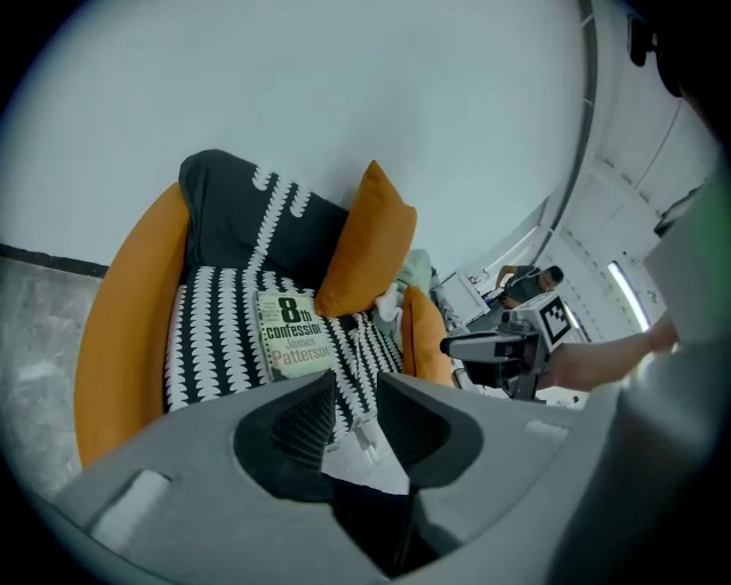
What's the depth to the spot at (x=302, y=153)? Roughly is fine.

40 cm

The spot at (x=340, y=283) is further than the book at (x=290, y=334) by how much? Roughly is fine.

13 cm

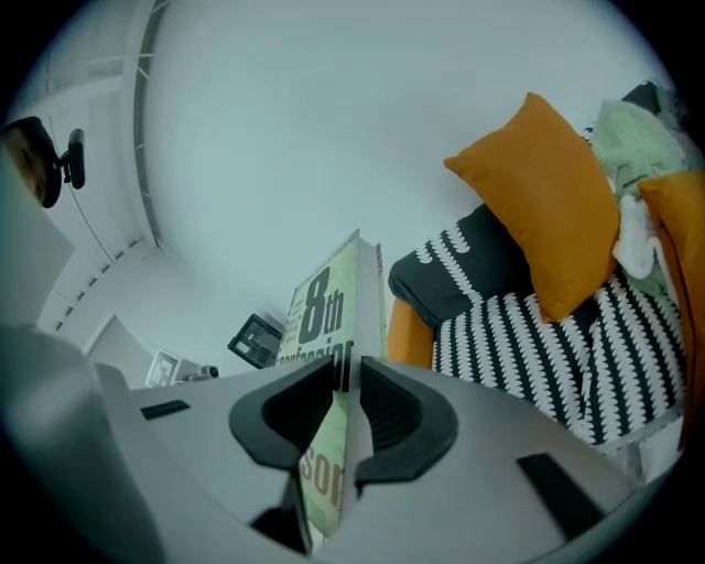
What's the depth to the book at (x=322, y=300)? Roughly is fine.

15 cm

